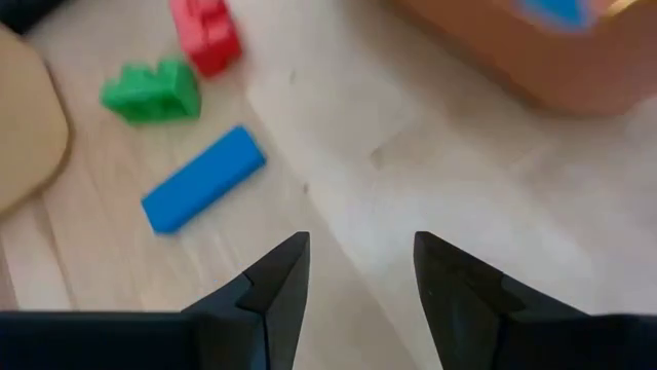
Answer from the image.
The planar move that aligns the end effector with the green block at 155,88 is 13.3 cm to the left and 3.8 cm up.
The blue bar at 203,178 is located 15.3 cm from the end effector's fingertips.
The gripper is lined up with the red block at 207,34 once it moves 9.9 cm to the left and 7.4 cm up.
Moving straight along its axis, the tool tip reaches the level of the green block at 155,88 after 14.4 cm.
